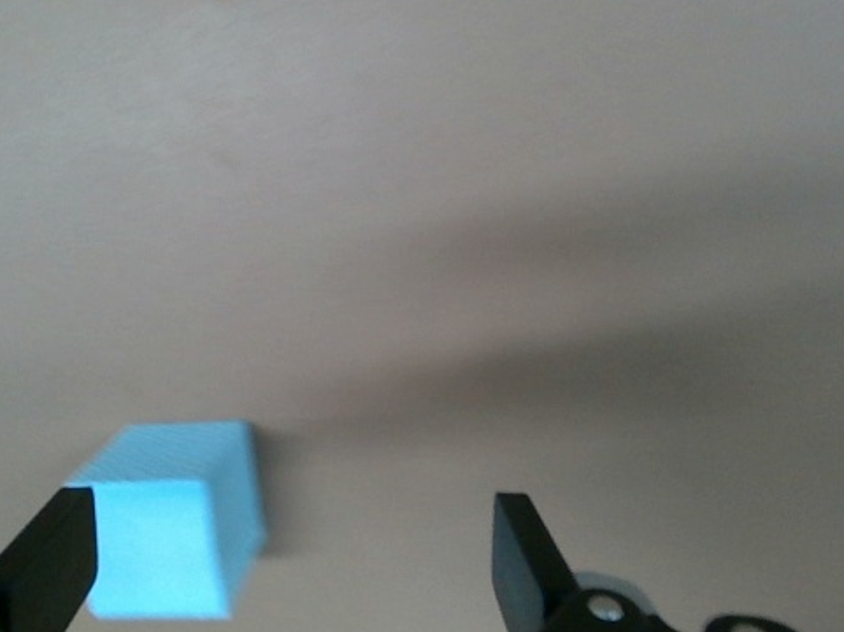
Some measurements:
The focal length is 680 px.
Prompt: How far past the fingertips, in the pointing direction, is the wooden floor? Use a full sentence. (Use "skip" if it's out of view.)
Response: skip

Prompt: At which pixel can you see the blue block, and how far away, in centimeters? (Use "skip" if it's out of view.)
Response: [174, 538], 25.6 centimeters

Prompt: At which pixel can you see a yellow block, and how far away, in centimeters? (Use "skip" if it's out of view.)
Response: skip

